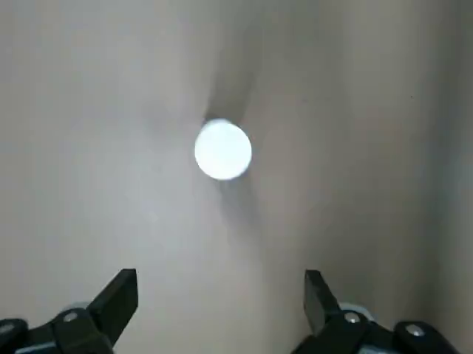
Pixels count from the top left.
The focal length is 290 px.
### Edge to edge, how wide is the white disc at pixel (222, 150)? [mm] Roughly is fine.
62 millimetres

